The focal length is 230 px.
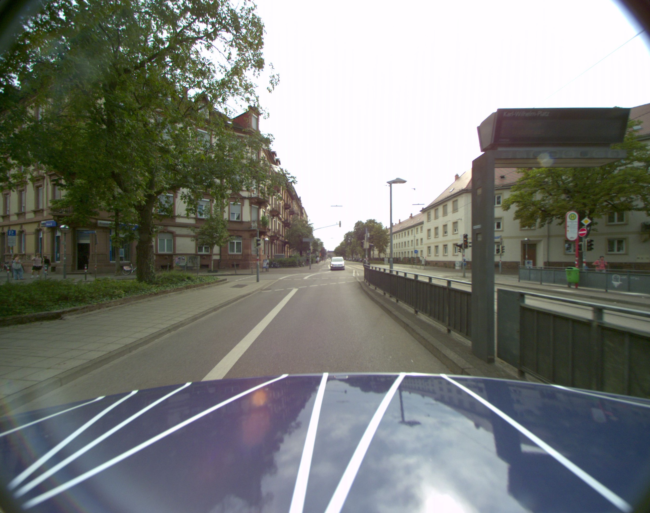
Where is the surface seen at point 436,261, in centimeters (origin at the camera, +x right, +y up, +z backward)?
(1791, -46, -3691)

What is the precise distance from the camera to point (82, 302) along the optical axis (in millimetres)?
5822

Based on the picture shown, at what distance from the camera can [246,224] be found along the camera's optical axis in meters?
26.0

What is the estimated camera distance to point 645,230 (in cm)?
2166

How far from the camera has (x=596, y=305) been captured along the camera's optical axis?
25.5 ft

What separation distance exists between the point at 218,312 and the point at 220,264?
1940 centimetres

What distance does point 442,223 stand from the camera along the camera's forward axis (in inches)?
1374

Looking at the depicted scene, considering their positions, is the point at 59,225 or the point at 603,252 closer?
the point at 59,225

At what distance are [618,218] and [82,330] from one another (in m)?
40.5

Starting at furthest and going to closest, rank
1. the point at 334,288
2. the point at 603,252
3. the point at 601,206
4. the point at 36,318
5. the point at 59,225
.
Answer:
the point at 603,252
the point at 601,206
the point at 59,225
the point at 334,288
the point at 36,318

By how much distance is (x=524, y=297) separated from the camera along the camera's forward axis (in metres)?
9.37

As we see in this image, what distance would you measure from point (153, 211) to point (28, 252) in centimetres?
2234

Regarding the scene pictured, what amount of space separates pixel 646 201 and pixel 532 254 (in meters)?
9.66

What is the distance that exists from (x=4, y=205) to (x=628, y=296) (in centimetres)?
4617

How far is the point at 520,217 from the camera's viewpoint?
23406 millimetres

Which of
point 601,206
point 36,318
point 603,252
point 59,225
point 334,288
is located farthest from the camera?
point 603,252

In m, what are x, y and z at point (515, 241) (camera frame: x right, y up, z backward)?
(22.89, 2.13, -27.59)

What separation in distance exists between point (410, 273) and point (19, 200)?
37771 mm

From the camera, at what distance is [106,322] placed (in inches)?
220

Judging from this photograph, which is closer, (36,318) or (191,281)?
(36,318)

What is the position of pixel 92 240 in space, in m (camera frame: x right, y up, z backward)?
(-18.65, 1.48, -18.22)

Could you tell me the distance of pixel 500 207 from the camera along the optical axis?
28189 millimetres

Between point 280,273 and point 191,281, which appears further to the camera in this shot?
point 280,273
